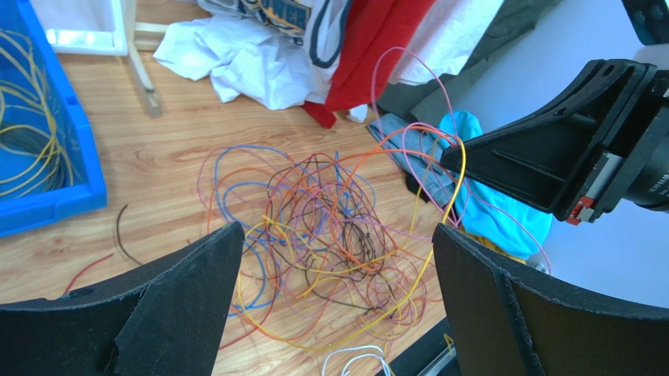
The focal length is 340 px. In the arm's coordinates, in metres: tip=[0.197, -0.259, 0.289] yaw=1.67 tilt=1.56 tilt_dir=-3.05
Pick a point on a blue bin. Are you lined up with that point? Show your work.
Blue bin: pixel (56, 191)
Going straight down, the gripper lands at: (208, 363)
Error right in the image ≈ -0.176 m
Error up in the image ≈ 0.111 m
Image right, in the arm's axes = (cos(yaw), sin(yaw)) = (cos(1.67), sin(1.67)) = (-0.099, 0.995)
Image up, in the arm's axes = (-sin(yaw), cos(yaw)) = (-0.995, -0.099)
Move = error right × image right + error up × image up = -0.176 × (-0.099, 0.995) + 0.111 × (-0.995, -0.099) = (-0.093, -0.186) m
Target = tip + move = (0.197, -0.259) + (-0.093, -0.186) = (0.104, -0.445) m
Length of the move = √((-0.093)² + (-0.186)²) = 0.208 m
Lined up (within 0.02 m)? 0.208 ≥ 0.02, so no
